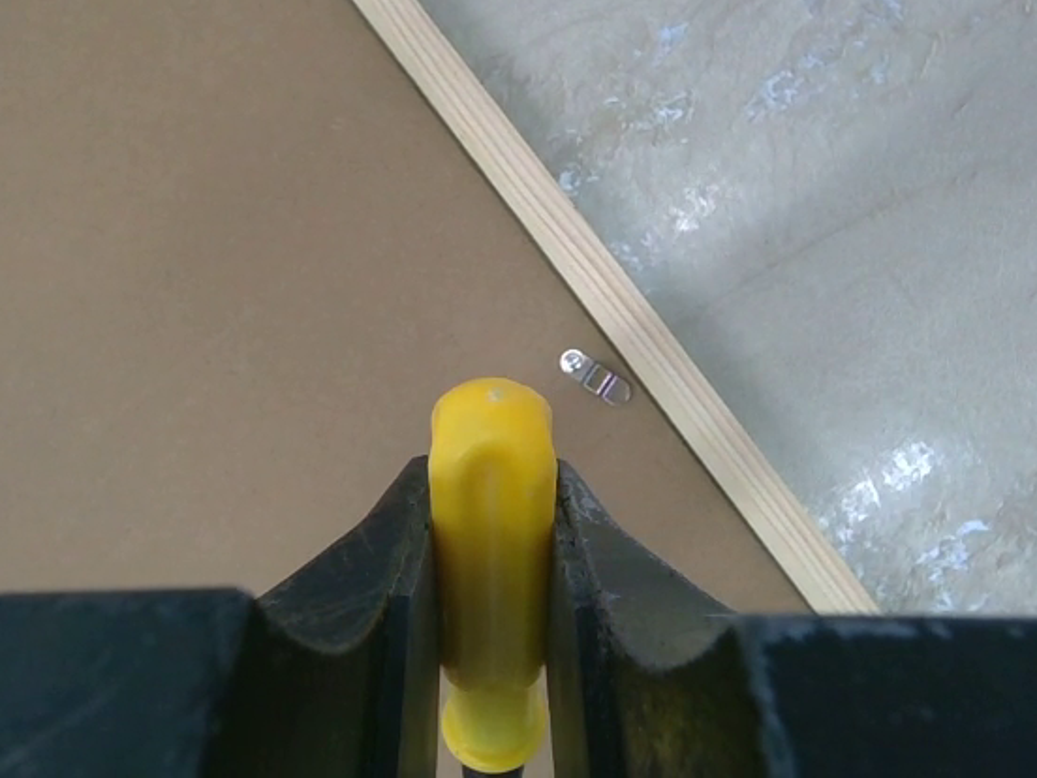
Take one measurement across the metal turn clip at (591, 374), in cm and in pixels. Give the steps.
True size ~ 2.3 cm
Endpoints: (563, 356), (627, 399)
Size in the image = sqrt((627 - 563)**2 + (399 - 356)**2) = 77 px
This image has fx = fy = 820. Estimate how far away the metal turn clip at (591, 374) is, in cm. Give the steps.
Distance = focal length * true size / size in the image = 820 * 2.3 / 77 = 24.5 cm
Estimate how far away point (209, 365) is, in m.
0.26
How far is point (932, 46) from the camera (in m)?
0.24
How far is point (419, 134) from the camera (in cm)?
25.3
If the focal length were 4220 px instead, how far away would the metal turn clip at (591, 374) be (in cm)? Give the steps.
Distance = focal length * true size / size in the image = 4220 * 2.3 / 77 = 126.1 cm
